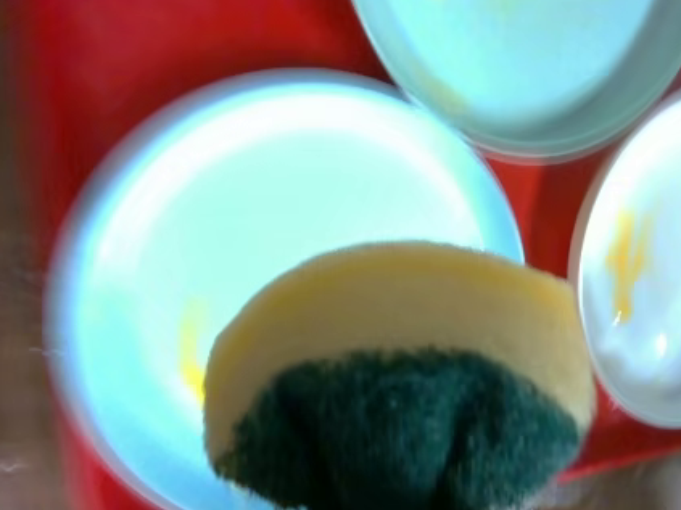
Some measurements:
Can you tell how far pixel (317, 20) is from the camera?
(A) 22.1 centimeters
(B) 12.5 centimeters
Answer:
(A) 22.1 centimeters
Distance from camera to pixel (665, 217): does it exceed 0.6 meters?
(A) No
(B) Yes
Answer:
(A) No
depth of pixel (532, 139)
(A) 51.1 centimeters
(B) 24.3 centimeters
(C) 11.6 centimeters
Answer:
(B) 24.3 centimeters
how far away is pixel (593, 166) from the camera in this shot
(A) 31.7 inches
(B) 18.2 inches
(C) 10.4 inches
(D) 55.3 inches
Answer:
(C) 10.4 inches
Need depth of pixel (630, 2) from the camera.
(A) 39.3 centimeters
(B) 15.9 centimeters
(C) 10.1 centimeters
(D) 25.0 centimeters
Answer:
(D) 25.0 centimeters
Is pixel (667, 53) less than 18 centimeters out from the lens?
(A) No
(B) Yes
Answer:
(A) No
